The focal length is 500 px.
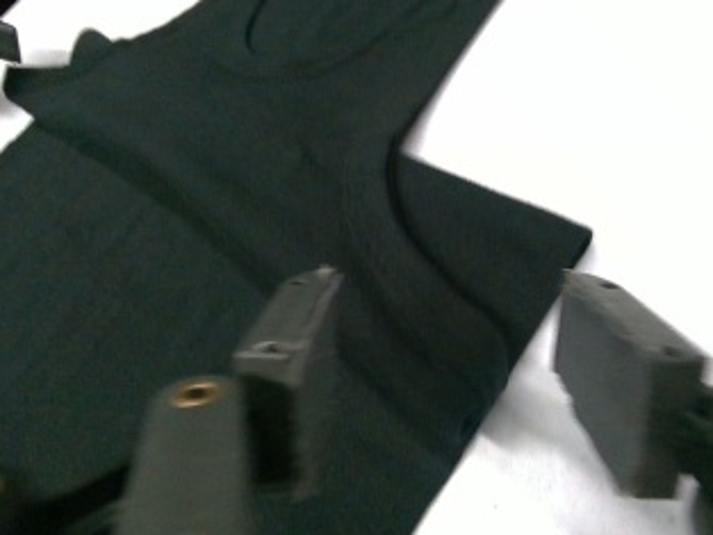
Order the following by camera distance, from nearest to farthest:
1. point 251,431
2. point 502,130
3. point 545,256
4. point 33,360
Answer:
point 251,431 < point 545,256 < point 502,130 < point 33,360

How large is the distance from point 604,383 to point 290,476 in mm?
51

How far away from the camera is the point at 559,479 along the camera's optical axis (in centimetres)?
12.1

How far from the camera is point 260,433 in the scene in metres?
0.071

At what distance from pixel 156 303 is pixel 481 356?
0.142 m

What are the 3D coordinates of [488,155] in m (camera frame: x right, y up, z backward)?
(0.048, 0.040, -0.175)

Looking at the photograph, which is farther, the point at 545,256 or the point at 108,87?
the point at 108,87

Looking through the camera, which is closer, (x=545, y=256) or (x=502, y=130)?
(x=545, y=256)

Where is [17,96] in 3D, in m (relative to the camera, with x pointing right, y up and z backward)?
(-0.235, 0.119, -0.364)

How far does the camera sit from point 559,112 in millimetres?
170

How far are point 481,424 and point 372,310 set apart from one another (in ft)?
0.164

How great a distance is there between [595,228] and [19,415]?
245 mm

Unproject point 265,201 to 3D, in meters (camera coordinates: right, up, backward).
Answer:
(-0.037, 0.027, -0.209)

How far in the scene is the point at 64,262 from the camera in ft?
0.860

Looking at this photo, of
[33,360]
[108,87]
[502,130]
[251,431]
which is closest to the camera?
[251,431]

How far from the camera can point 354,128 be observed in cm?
20.6

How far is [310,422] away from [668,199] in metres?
0.126

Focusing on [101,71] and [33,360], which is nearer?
[33,360]

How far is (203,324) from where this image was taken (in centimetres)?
19.6

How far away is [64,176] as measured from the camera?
0.303 m

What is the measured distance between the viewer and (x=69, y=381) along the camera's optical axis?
22.0 cm

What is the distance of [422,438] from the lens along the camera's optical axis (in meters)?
0.138
